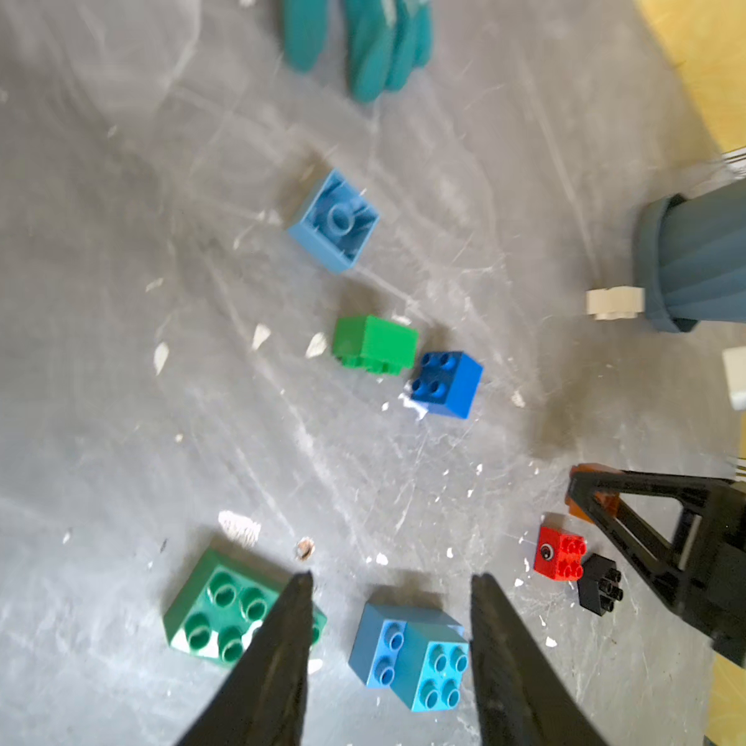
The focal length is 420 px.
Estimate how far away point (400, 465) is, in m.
0.249
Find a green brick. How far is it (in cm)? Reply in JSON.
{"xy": [227, 597], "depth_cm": 17.2}
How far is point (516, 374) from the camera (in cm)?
30.9
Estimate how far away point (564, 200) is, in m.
0.343
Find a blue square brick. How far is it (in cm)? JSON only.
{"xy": [335, 221], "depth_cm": 20.7}
